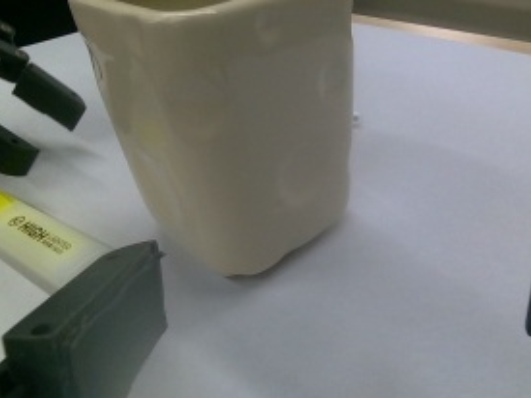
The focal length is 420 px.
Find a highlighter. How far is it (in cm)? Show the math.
Location: (22, 232)
Edge pixels: (7, 262), (35, 209)
Size in pixels = sqrt((35 - 7)**2 + (262 - 209)**2) = 60 px
Actual size ~ 2.8 cm
Depth = focal length * actual size / size in pixels = 420 * 2.8 / 60 = 19.6 cm
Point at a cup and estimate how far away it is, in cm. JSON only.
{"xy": [226, 124], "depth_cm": 12.9}
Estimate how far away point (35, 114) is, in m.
0.328
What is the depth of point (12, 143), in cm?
21.1
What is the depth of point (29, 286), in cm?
18.8
